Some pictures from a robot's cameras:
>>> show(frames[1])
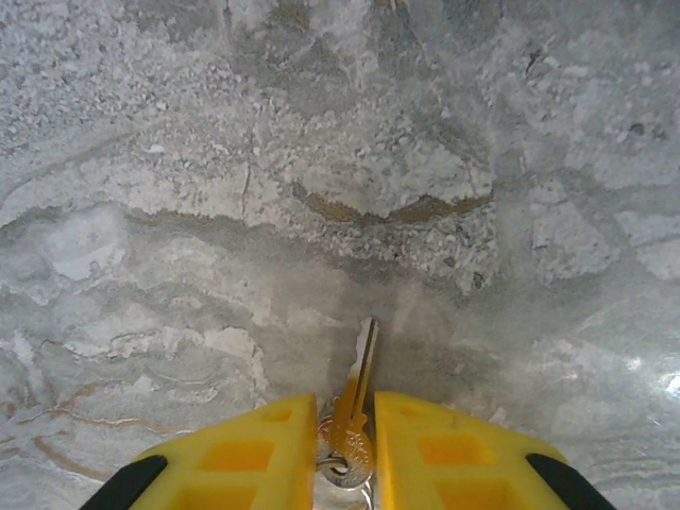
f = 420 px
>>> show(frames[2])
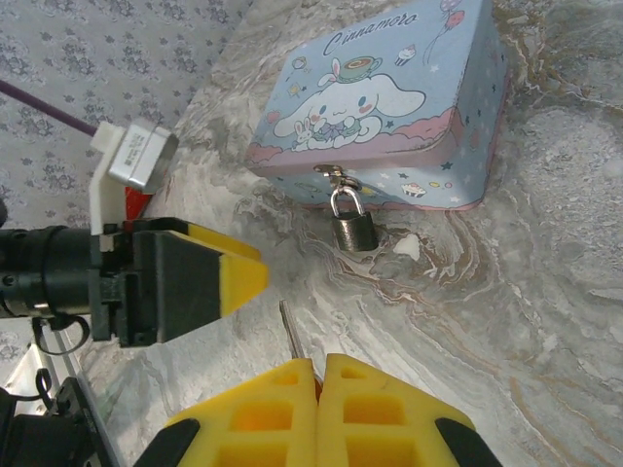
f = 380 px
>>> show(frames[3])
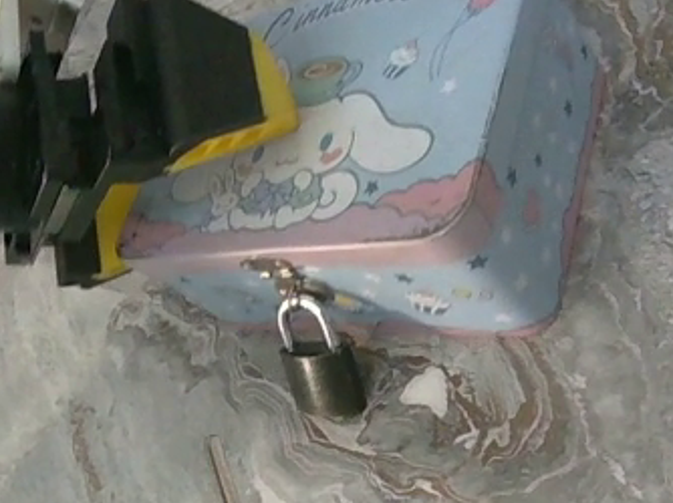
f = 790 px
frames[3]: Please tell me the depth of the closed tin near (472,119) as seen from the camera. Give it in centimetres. Maybe 25.2 centimeters.
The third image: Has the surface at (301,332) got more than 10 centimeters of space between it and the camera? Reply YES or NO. YES
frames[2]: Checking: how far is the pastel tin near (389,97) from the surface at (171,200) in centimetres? Looks like 39.1 centimeters.
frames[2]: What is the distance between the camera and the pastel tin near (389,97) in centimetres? Close to 23.7 centimeters.
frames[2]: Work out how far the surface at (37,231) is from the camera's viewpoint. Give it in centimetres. Its depth is about 23.4 centimeters.
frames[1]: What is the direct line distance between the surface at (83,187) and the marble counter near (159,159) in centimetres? That's roughly 2.2 centimeters.
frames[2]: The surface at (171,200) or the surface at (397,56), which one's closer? It looks like the surface at (397,56) is nearer.
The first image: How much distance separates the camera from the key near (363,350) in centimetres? Its depth is about 9.2 centimeters.
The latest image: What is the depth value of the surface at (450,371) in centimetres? About 29.9 centimeters from the camera.
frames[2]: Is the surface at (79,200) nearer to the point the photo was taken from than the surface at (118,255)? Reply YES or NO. NO
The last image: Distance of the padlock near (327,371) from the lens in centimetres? Depth: 30.2 centimeters.
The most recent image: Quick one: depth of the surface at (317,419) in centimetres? 32.4 centimeters.
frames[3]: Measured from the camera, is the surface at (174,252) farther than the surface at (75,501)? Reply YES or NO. NO
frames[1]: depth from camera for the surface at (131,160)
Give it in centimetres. I'd say 9.4 centimeters.
